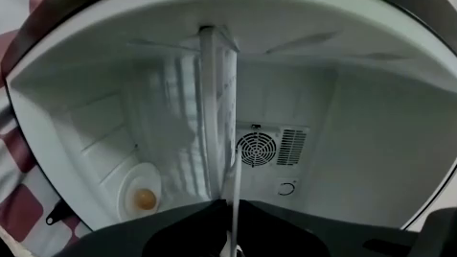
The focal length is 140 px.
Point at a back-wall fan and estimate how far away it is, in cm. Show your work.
Pixel: (257, 149)
Opposite edges: (242, 152), (275, 144)
Span in pixels = √((275 − 242)² + (152 − 144)²) = 34 px
Real span ≈ 6.8 cm
Distance from the camera = focal length × real span / span in pixels = 140 × 6.8 / 34 = 28.0 cm
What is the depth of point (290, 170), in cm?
30.7
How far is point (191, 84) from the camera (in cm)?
23.7
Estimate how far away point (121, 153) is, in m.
0.226
